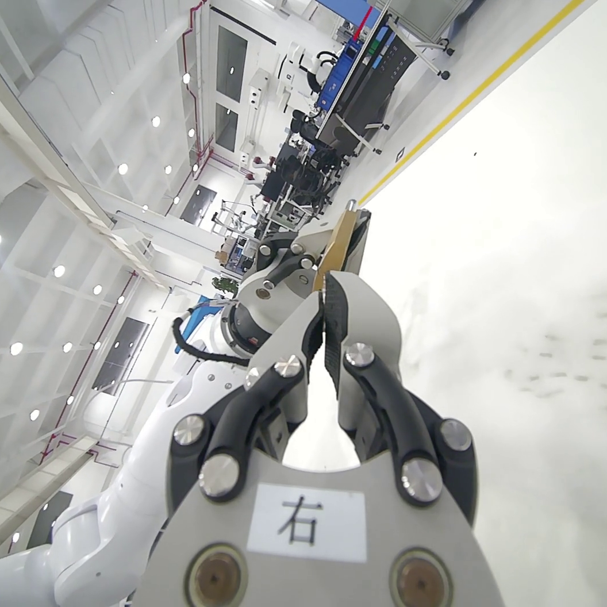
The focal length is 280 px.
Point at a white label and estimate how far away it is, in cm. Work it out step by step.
Pixel: (295, 521)
Endpoints: (252, 517), (366, 528)
Span in the image = √((366 − 252)² + (528 − 517)²) = 115 px
Physical span ≈ 2.2 cm
Distance = focal length × physical span ÷ span in the image = 280 × 2.2 ÷ 115 = 5.4 cm
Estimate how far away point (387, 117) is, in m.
3.364
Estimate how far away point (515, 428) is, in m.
0.186
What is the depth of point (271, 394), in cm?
7.8
